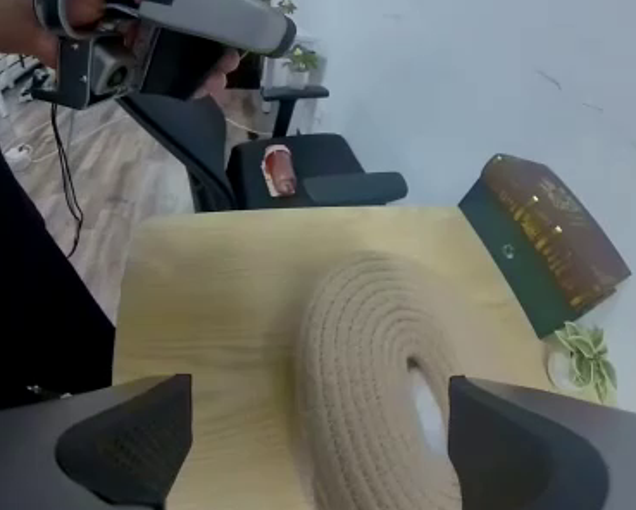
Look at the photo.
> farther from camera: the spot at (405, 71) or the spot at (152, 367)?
The spot at (405, 71)
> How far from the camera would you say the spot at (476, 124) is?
47.5 centimetres
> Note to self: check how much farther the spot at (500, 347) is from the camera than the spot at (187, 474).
11.4 centimetres
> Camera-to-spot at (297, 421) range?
19.0 centimetres
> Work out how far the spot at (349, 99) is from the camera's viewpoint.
100.1 centimetres
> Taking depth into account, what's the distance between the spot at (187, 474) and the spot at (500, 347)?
33.9 centimetres
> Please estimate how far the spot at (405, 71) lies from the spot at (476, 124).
33.1 centimetres
